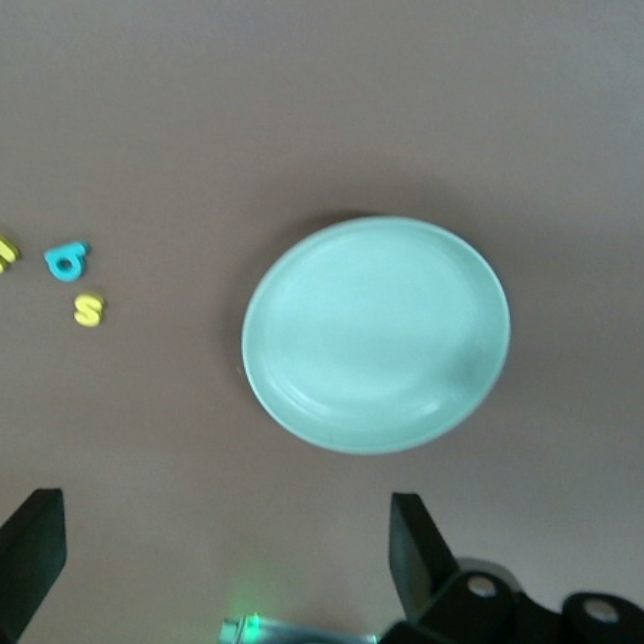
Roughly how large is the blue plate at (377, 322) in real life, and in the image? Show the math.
Physical size ≈ 19.7 cm
Edges: (243, 335), (509, 335)
Size in pixels = 509 − 243 = 266 px
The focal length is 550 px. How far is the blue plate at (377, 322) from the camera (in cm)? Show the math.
Depth = focal length × physical size / size in pixels = 550 × 19.7 / 266 = 40.7 cm
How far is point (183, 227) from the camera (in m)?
0.40
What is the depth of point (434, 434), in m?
0.45
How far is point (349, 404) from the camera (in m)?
0.46
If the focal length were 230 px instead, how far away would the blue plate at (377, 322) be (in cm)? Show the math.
Depth = focal length × physical size / size in pixels = 230 × 19.7 / 266 = 17.0 cm
